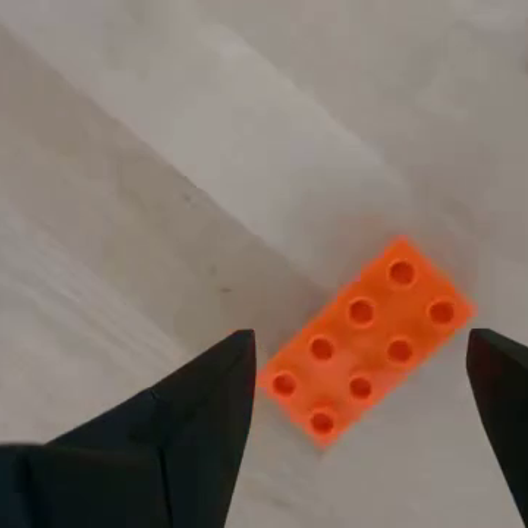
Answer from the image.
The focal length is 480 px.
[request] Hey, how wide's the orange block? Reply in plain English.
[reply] 3.0 centimeters or so.
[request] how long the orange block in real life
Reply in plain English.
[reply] That's around 6.1 centimeters.
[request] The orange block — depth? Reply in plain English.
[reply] Estimated at 13.3 centimeters.
